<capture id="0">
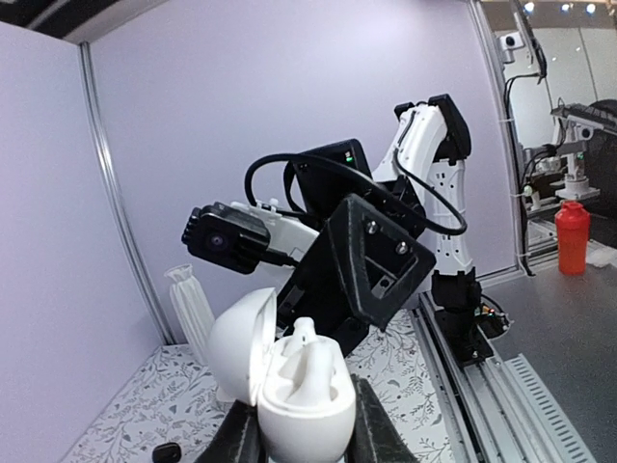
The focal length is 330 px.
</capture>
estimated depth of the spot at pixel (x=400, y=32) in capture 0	0.65 metres
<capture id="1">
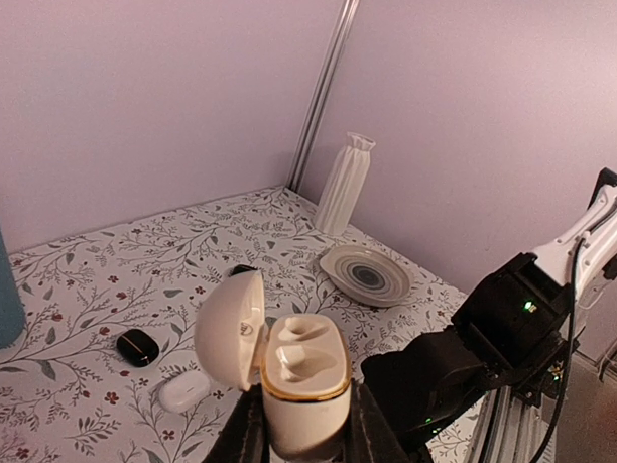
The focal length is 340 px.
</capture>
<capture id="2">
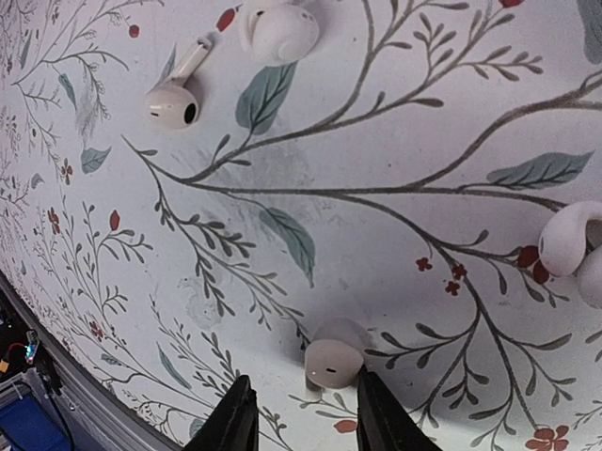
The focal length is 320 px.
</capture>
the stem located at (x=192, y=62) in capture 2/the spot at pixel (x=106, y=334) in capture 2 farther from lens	the spot at pixel (x=106, y=334) in capture 2
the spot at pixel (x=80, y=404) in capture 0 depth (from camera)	0.52 metres
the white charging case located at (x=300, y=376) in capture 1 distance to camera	0.08 metres
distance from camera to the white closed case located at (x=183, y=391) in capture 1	0.34 metres
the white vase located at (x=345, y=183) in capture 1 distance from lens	0.76 metres
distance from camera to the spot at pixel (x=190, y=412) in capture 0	0.55 metres
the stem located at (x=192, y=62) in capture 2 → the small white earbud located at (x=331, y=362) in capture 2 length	0.10 metres
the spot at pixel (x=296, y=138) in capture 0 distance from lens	0.74 metres
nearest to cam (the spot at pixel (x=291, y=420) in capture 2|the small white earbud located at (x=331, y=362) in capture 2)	the small white earbud located at (x=331, y=362) in capture 2
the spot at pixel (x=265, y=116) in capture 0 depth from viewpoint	0.73 metres
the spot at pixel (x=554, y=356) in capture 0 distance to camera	0.41 metres
